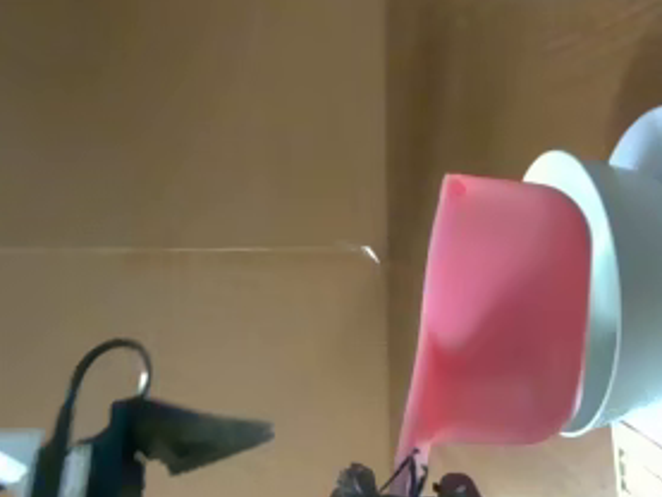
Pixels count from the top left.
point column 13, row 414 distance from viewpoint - 1.085m
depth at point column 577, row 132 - 0.489m
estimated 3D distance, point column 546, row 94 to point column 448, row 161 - 0.263m
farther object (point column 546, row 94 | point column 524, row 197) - Point column 546, row 94
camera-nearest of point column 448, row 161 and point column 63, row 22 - Point column 448, row 161
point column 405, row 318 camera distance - 1.018m
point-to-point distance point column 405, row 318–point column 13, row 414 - 0.534m
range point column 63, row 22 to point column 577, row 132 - 0.814m
